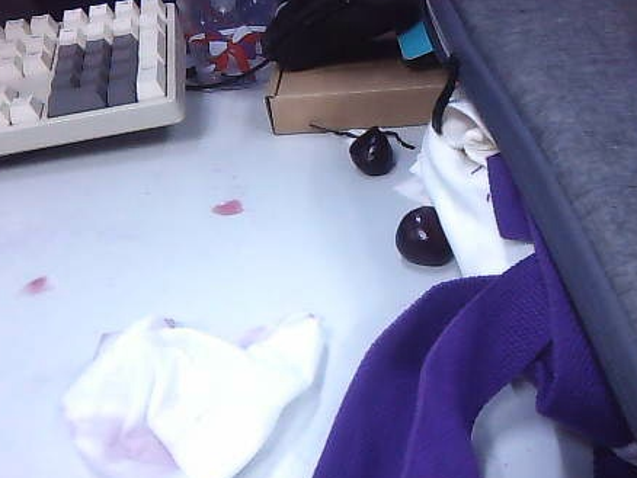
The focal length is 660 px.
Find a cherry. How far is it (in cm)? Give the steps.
Location: (423, 236)
Opposite edges: (409, 212), (431, 266)
Apparent span = √((431 − 409)² + (266 − 212)²) = 58 px
Physical span ≈ 3.0 cm
Distance = focal length × physical span ÷ apparent span = 660 × 3.0 ÷ 58 = 34.1 cm
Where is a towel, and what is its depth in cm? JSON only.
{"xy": [423, 445], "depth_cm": 19.5}
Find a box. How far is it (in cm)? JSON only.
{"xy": [349, 99], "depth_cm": 44.4}
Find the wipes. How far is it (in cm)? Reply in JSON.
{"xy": [197, 407], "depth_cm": 27.8}
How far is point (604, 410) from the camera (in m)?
0.21
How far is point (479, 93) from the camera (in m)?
0.29
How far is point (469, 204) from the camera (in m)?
0.31
